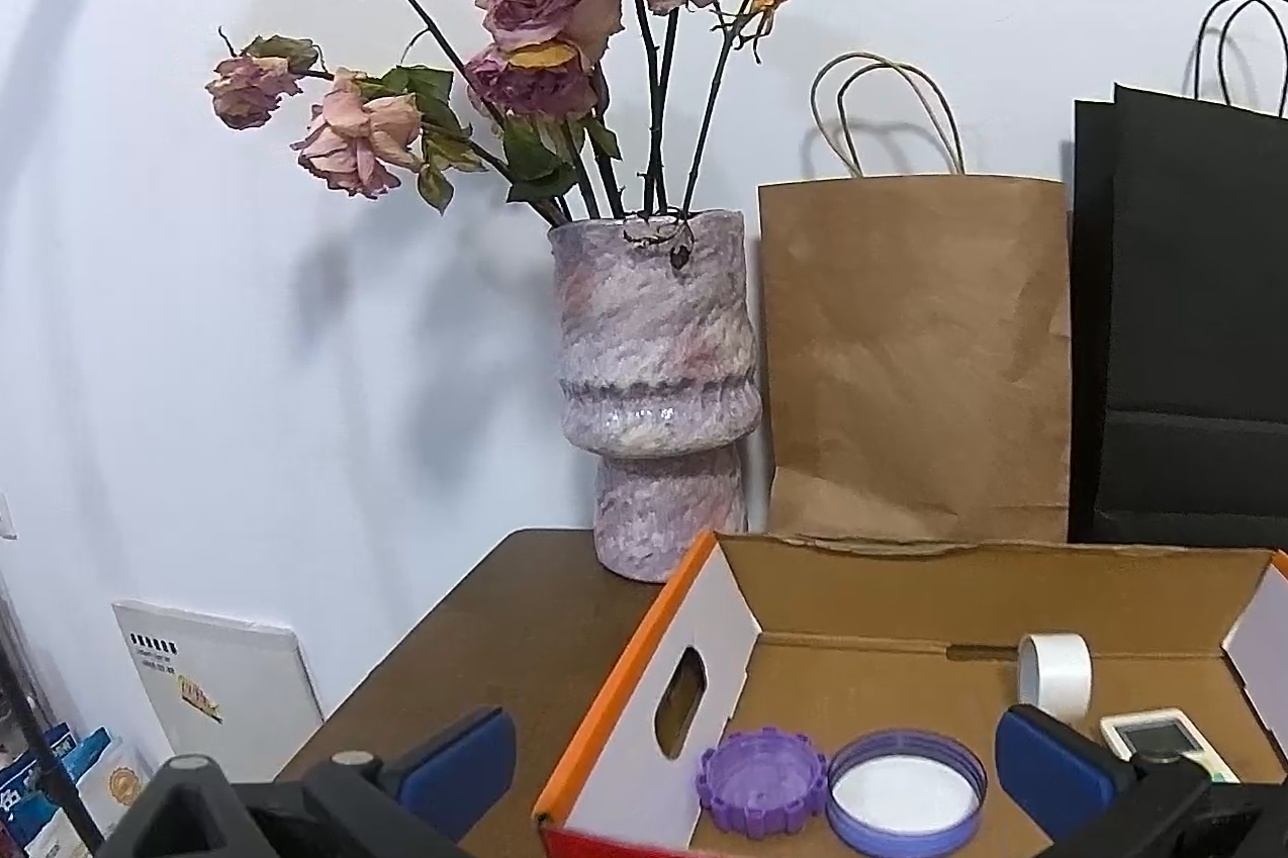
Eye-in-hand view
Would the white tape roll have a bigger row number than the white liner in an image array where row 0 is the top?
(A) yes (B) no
(B) no
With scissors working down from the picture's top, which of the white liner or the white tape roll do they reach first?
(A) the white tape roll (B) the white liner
(A) the white tape roll
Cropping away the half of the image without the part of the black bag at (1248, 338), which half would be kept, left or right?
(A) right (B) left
(A) right
